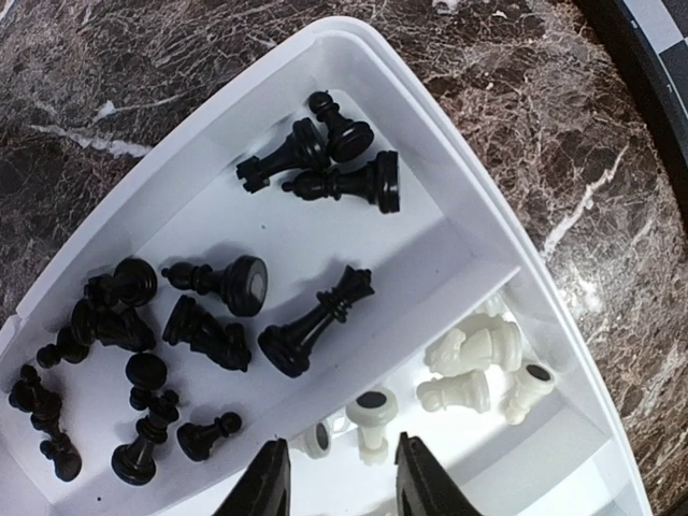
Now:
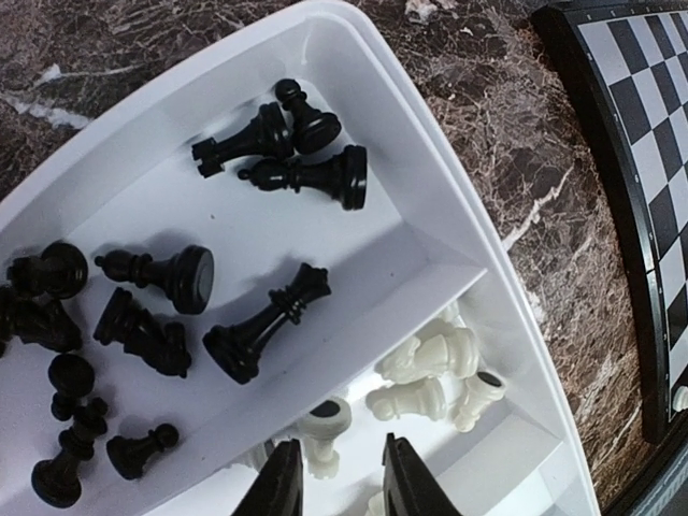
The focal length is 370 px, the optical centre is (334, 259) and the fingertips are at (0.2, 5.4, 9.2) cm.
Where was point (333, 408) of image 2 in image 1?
[380, 399]
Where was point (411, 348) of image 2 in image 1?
[456, 343]
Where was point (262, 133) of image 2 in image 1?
[296, 150]
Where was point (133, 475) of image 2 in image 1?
[200, 457]
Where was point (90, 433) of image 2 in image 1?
[163, 421]
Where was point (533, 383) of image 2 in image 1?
[579, 379]
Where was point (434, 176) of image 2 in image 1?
[460, 178]
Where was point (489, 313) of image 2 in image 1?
[535, 307]
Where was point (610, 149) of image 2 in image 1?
[665, 124]
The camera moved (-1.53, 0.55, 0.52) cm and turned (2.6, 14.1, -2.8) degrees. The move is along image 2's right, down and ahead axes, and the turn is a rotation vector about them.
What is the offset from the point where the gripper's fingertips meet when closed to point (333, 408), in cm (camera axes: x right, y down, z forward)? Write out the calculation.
Match in image 1: (380, 399)
Lens distortion: small
With the camera's turn undone = (380, 399) rotated by (-2.6, -14.1, 2.8) degrees = (281, 419)
Disparity in x = 281 − 333 = -52 px
Pixels from centre = 281 − 334 = -53 px
Depth = (focal length × move right − pixels from centre × move ahead) ÷ disparity = (370 × (-1.53) − (-53) × 0.52) ÷ (-52) = (-566.1 − (-27.56)) ÷ (-52) = -538.54 ÷ (-52) = 10.4 cm
Right of the camera ≈ 0.0 cm
Down from the camera ≈ 4.4 cm
Offset = (right, down, depth) − fingertips = (0.0, 4.4, 10.4) − (0.2, 5.4, 9.2) = (-0.2, -1.0, 1.2) cm
Between the fingers? maybe
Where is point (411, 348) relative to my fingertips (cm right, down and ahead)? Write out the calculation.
Match in image 1: (456, 343)
Lens distortion: small
With the camera's turn undone = (456, 343) rotated by (-2.6, -14.1, 2.8) degrees = (357, 360)
Disparity in x = 357 − 411 = -54 px
Pixels from centre = 357 − 334 = 23 px
Depth = (focal length × move right − pixels from centre × move ahead) ÷ disparity = (370 × (-1.53) − 23 × 0.52) ÷ (-54) = (-566.1 − 11.96) ÷ (-54) = -578.06 ÷ (-54) = 10.7 cm
Right of the camera = (x − centre x) × depth ÷ focal length = (411 − 334) × 10.7 ÷ 370 = 2.2 cm
Down from the camera = (y − centre y) × depth ÷ focal length = (348 − 259) × 10.7 ÷ 370 = 2.6 cm
Offset = (right, down, depth) − fingertips = (2.2, 2.6, 10.7) − (0.2, 5.4, 9.2) = (2.0, -2.8, 1.5) cm
Between the fingers? no
